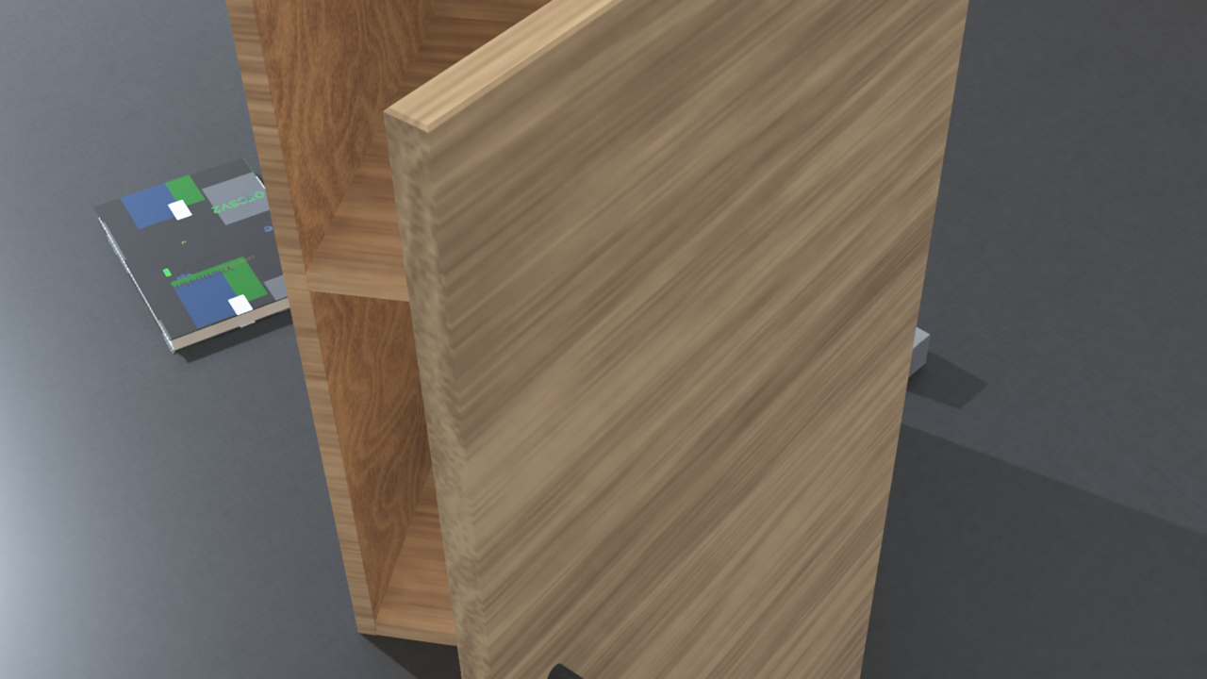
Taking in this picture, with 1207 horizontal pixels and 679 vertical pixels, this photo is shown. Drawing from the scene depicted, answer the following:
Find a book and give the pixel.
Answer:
[200,253]

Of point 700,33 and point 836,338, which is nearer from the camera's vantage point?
point 700,33

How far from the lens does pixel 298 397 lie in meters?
1.080

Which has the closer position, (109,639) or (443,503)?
(443,503)

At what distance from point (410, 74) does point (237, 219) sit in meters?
0.399

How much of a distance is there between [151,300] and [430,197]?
83.9 cm

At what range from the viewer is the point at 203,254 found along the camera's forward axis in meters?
1.179

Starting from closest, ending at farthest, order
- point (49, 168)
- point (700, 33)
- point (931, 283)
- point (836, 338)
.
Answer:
point (700, 33)
point (836, 338)
point (931, 283)
point (49, 168)

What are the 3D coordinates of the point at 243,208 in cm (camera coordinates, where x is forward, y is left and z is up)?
(122.0, 28.7, 10.4)

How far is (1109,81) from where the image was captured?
1.354m

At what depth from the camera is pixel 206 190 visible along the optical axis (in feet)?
4.065

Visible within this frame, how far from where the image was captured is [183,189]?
124.0 centimetres

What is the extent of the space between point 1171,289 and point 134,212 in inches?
31.69

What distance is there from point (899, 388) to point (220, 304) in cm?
61.0

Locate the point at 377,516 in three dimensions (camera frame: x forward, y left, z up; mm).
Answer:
(901, 133, -104)

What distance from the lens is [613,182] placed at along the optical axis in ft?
1.359

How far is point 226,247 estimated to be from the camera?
1.184 m

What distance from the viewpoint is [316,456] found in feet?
3.404
